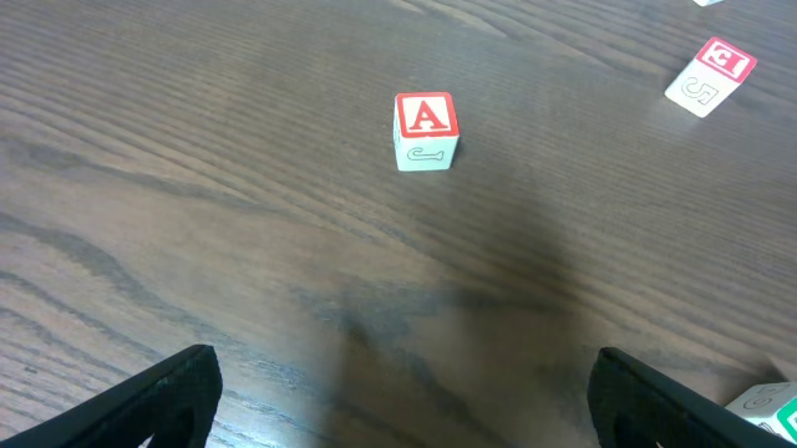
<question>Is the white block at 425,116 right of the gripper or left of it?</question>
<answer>Right.</answer>
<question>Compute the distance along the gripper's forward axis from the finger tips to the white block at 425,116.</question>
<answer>14.0 centimetres.</answer>
